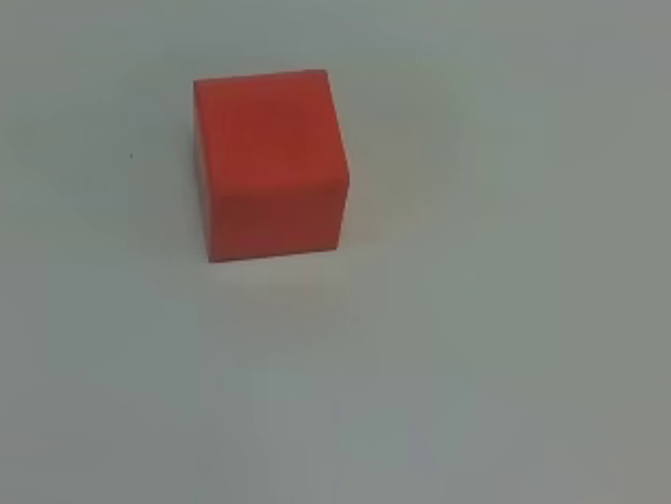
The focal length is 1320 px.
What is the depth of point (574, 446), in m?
0.367
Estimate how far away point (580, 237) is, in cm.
40.4
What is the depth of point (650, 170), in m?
0.419
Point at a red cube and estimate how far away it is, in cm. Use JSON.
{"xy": [270, 146], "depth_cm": 36.4}
